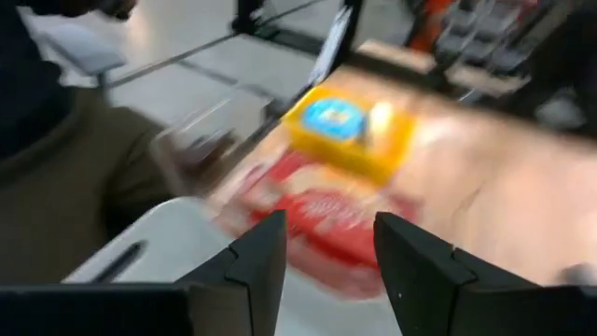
[request] Estimate how far the yellow basket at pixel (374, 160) sits to the left or right of the gripper tips. Reply in plain English.
[reply] I need to move sideways to line up with the yellow basket, and the move is 7.3 cm to the right.
[request] How far past the fingertips, in the pointing direction, is the yellow basket? Reply in plain English.
[reply] The forward offset of the yellow basket from the gripper's fingertips along the gripper's pointing direction is 22.7 cm.
